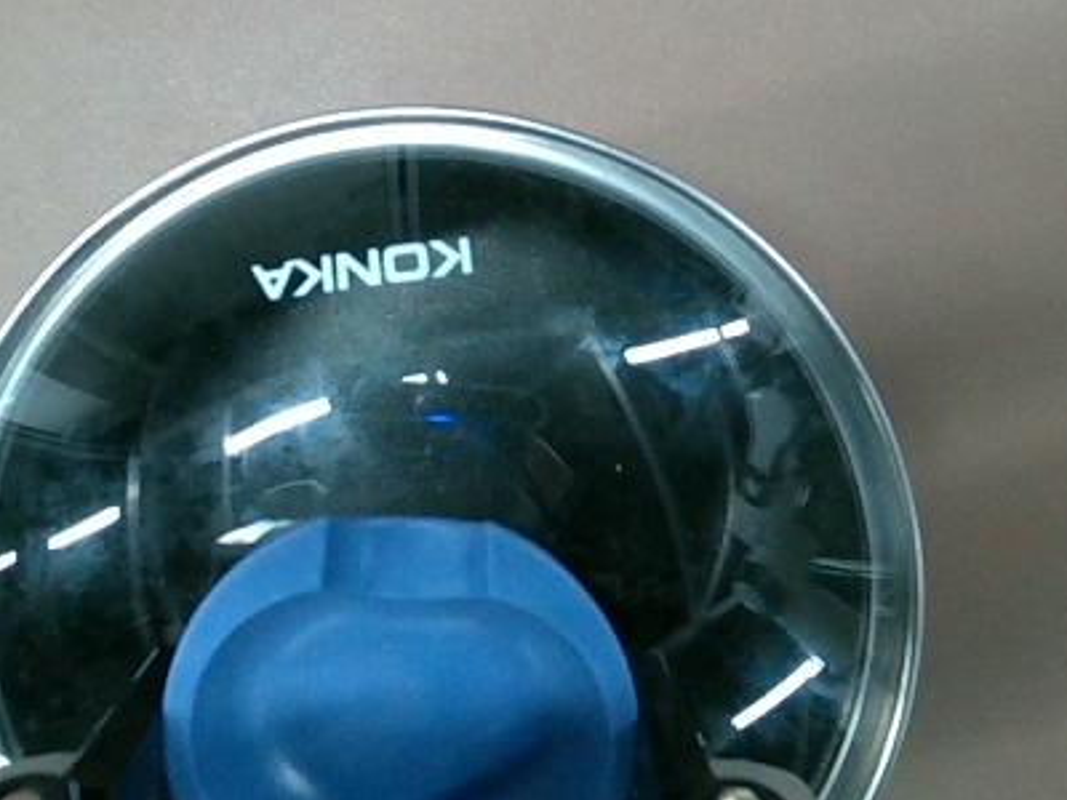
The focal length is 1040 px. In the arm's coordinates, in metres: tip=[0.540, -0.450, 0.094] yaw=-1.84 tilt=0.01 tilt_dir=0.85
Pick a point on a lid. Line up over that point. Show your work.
Lid: pixel (374, 313)
Going straight down, the gripper lands at: (410, 695)
Gap right in the picture ≈ -0.005 m
Gap up in the picture ≈ 0.060 m
Picture right, in the arm's axes = (cos(yaw), sin(yaw)) = (cos(-1.84), sin(-1.84)) = (-0.266, -0.964)
Picture up, in the arm's axes = (-sin(yaw), cos(yaw)) = (0.964, -0.266)
Move = gap right × picture right + gap up × picture up = -0.005 × (-0.266, -0.964) + 0.060 × (0.964, -0.266) = (0.059, -0.011) m
Target = tip + move = (0.540, -0.450) + (0.059, -0.011) = (0.599, -0.461) m
Length of the move = √(0.059² + (-0.011)²) = 0.060 m
Lined up before the move (within 0.02 m)? 0.060 ≥ 0.02, so no
